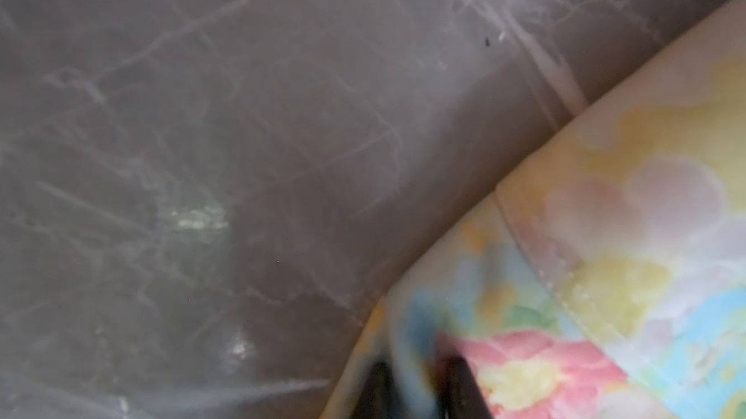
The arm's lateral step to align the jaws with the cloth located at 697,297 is 6.0 cm right.
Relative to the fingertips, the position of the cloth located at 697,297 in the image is higher.
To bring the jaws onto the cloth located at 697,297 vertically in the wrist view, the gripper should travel 2.9 cm up.
